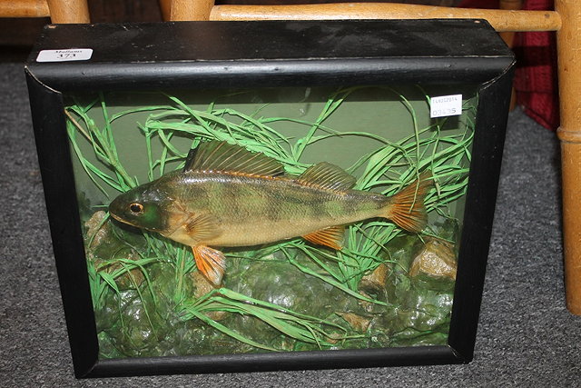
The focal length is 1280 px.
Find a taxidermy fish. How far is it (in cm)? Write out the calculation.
Location: (259, 203)
Edge pixels: (109, 206), (422, 203)
Apparent span = √((422 - 109)² + (206 - 203)²) = 313 px
Actual span ≈ 28.4 cm
Depth = focal length · actual span / apparent span = 1280 · 28.4 / 313 = 116.1 cm
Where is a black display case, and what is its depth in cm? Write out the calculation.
Location: (294, 125)
Edge pixels: (47, 194), (497, 180)
Apparent span = √((497 - 47)² + (194 - 180)²) = 450 px
Actual span ≈ 40.9 cm
Depth = focal length · actual span / apparent span = 1280 · 40.9 / 450 = 116.3 cm
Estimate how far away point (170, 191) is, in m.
1.151
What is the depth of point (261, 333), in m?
1.231
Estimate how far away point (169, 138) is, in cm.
115.4
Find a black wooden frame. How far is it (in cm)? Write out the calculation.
Location: (269, 67)
Edge pixels: (40, 158), (505, 125)
Apparent span = √((505 - 40)² + (158 - 125)²) = 466 px
Actual span ≈ 40.8 cm
Depth = focal length · actual span / apparent span = 1280 · 40.8 / 466 = 112.1 cm
